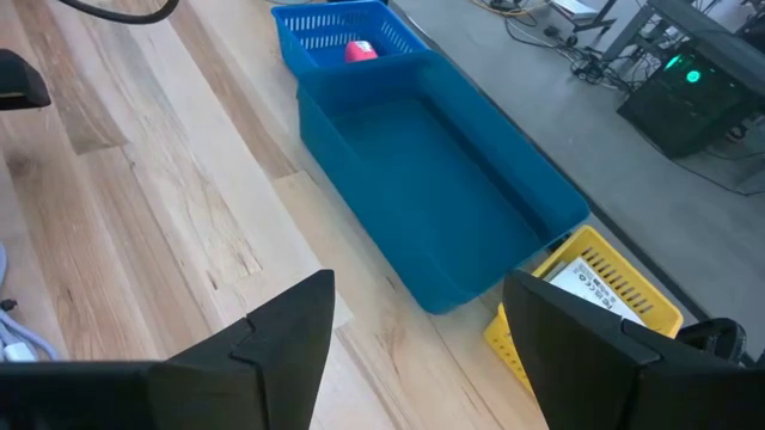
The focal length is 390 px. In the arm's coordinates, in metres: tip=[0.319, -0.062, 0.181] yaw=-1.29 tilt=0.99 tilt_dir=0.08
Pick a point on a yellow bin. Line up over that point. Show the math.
Yellow bin: at (586, 245)
Where the gripper would land: (315, 400)
Offset right in the image ≈ 0.234 m
Offset up in the image ≈ 0.137 m
Image right, in the arm's axes = (cos(yaw), sin(yaw)) = (cos(-1.29), sin(-1.29)) = (0.277, -0.961)
Image up, in the arm's axes = (-sin(yaw), cos(yaw)) = (0.961, 0.277)
Move = offset right × image right + offset up × image up = 0.234 × (0.277, -0.961) + 0.137 × (0.961, 0.277) = (0.196, -0.187) m
Goal = tip + move = (0.319, -0.062) + (0.196, -0.187) = (0.515, -0.249) m
Distance to move = √(0.196² + (-0.187)²) = 0.271 m
Lined up to begin with (within 0.02 m)? 0.271 ≥ 0.02, so no
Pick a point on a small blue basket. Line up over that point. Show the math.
Small blue basket: at (317, 28)
Where the gripper would land: (315, 400)
Offset right in the image ≈ -0.044 m
Offset up in the image ≈ 0.401 m
Image right, in the arm's axes = (cos(yaw), sin(yaw)) = (cos(-1.29), sin(-1.29)) = (0.277, -0.961)
Image up, in the arm's axes = (-sin(yaw), cos(yaw)) = (0.961, 0.277)
Move = offset right × image right + offset up × image up = -0.044 × (0.277, -0.961) + 0.401 × (0.961, 0.277) = (0.373, 0.153) m
Goal = tip + move = (0.319, -0.062) + (0.373, 0.153) = (0.692, 0.091) m
Distance to move = √(0.373² + 0.153²) = 0.403 m
Lined up to begin with (within 0.02 m)? 0.403 ≥ 0.02, so no
